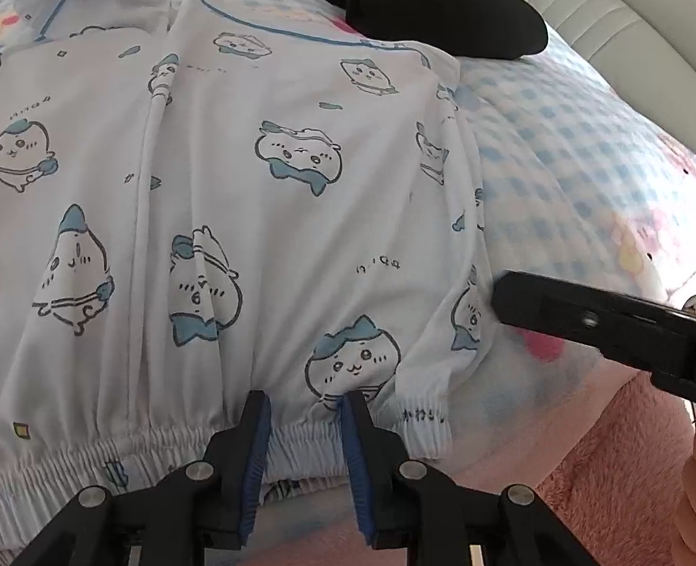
Distance from the surface at (313, 112) to the surface at (62, 368)? I need it in inches.
6.1 inches.
Along the viewing direction, how far away is the surface at (466, 313)? I need it in inches.
5.5 inches.
7.5 inches: is the surface at (518, 432) farther than that from the camera?
No.
Need depth of the surface at (313, 112) from the camera. I need it in inches.
6.5 inches.
